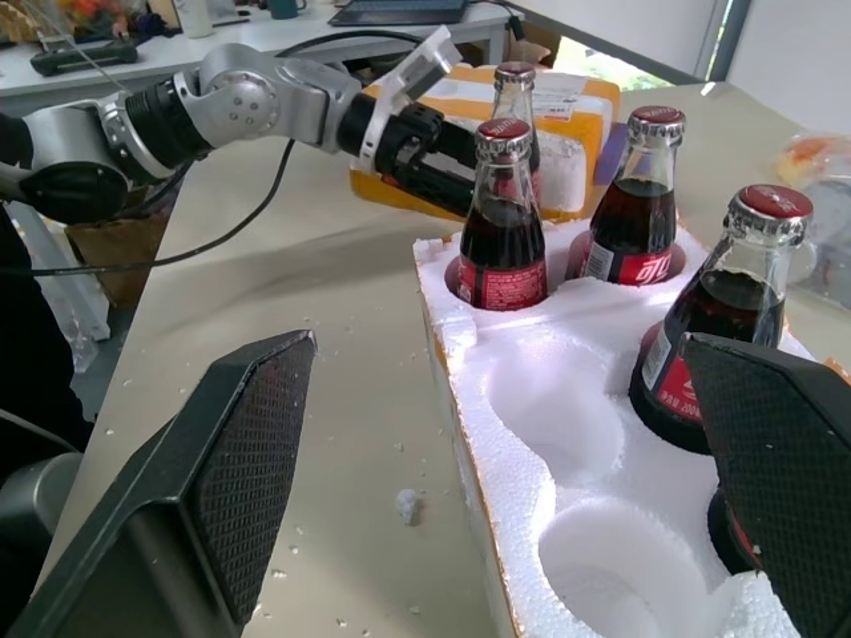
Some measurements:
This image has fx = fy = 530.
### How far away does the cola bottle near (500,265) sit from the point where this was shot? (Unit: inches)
11.3 inches

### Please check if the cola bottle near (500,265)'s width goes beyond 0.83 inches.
yes

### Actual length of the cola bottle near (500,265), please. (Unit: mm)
103 millimetres

